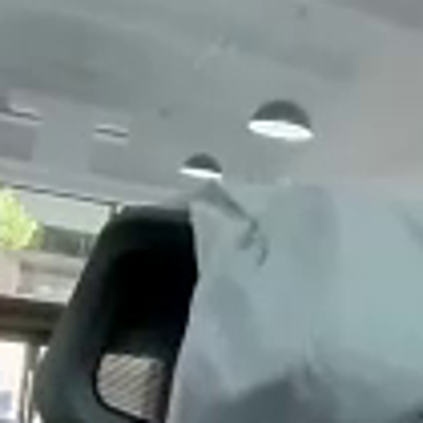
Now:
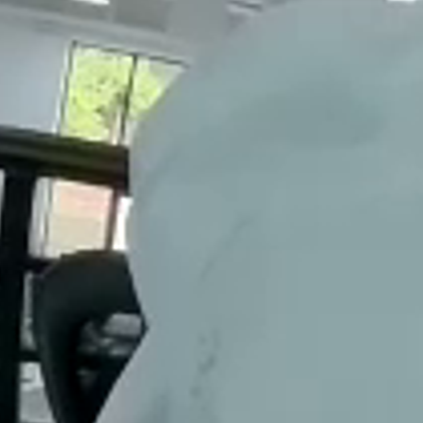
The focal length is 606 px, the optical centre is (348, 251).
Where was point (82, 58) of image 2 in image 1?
out of view
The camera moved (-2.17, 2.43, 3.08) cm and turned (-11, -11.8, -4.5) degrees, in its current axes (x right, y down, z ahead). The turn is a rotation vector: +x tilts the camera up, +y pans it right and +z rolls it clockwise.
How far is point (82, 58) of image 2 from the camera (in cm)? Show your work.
Same point in image 1: out of view, so can't triangulate
Depth by eye ≈ 722.9 cm
